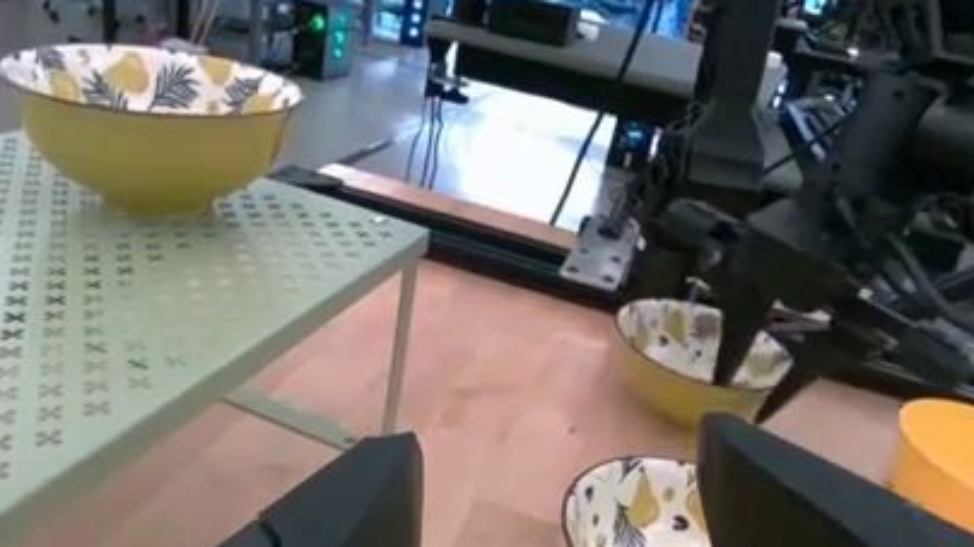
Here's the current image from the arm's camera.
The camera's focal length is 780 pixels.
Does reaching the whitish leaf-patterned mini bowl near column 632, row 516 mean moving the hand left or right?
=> Right.
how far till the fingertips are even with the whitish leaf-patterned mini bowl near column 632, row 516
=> 23 cm.
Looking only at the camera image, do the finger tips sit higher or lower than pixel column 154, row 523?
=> Higher.
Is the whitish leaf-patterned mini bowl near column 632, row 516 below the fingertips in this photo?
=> Yes.
